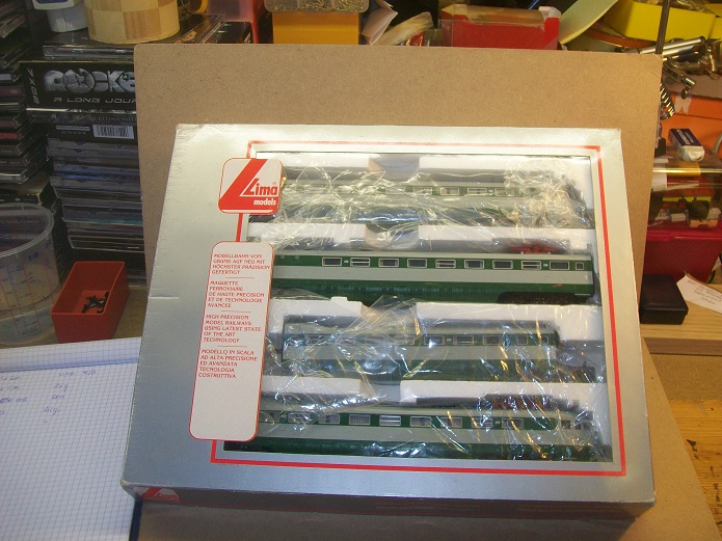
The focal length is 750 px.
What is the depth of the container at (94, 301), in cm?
77.6
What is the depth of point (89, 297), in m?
0.756
